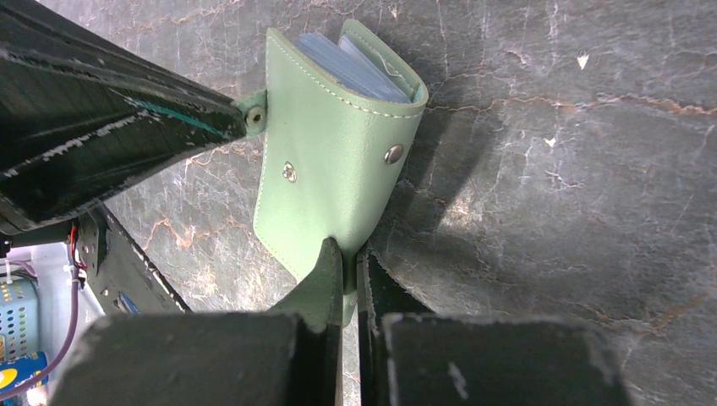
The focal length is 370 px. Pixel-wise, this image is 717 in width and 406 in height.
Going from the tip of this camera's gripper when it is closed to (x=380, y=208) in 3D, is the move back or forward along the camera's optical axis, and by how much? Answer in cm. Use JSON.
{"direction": "back", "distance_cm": 2.2}

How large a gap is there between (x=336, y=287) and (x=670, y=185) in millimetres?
91

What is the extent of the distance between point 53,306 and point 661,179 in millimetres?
799

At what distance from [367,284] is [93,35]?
12.0 centimetres

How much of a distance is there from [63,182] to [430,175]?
0.431 ft

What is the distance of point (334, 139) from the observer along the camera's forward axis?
11.7cm

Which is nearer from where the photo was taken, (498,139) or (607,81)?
(607,81)

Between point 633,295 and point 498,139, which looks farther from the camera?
point 498,139

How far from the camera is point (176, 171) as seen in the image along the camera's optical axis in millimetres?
278

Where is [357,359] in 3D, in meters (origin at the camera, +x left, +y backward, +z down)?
(0.000, -0.048, 0.020)

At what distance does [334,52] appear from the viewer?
0.433ft

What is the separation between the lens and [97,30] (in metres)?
0.367

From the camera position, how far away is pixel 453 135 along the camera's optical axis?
0.433ft

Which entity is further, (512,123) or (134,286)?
(134,286)

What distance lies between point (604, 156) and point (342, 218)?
0.082 meters

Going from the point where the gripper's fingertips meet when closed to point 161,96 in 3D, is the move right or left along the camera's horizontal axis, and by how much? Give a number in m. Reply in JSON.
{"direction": "left", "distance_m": 0.065}

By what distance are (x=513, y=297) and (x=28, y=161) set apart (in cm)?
16.1

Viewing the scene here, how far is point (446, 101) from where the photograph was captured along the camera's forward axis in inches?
5.22

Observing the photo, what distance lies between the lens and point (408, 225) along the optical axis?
0.147m

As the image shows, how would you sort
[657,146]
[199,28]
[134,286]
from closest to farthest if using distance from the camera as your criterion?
1. [657,146]
2. [199,28]
3. [134,286]

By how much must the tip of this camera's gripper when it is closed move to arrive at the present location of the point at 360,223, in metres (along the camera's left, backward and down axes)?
(-0.003, 0.022, -0.010)

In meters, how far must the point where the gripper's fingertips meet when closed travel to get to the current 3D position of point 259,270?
0.090

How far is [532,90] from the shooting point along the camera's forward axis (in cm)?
11.4

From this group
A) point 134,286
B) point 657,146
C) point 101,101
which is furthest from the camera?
point 134,286

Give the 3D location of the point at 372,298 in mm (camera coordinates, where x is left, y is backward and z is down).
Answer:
(-4, -86, 22)

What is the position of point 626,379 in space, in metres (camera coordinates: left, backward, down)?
(-0.078, -0.104, 0.050)

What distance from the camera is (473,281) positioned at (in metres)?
0.132
